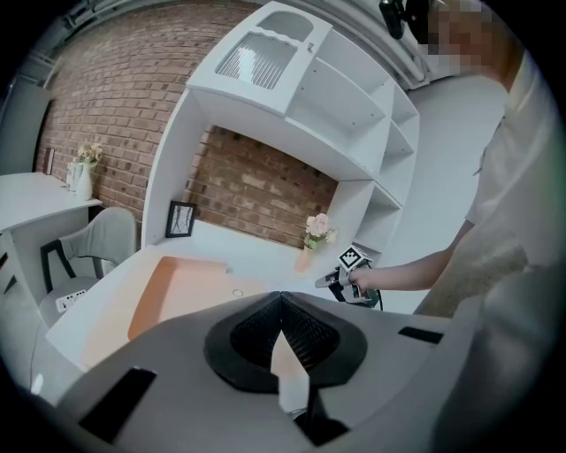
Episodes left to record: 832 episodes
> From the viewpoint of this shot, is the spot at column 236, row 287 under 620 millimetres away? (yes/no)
Yes.
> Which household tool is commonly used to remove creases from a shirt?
A clothes iron
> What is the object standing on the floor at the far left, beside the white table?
It is a light grey chair with dark armrests.
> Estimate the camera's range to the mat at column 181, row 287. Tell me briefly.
It's about 277 millimetres away.
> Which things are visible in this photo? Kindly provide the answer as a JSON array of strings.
["white desk", "white shelving unit", "brick wall", "flowers", "picture frame", "grey chair", "white table", "orange and pink mat", "person", "handheld device with a square marker", "gripper"]
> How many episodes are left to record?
832 episodes
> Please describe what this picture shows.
The picture shows a wide-angle view of a white desk with shelving against a brick wall, while a person at the right holds a device with a black-and-white square marker over the desk.
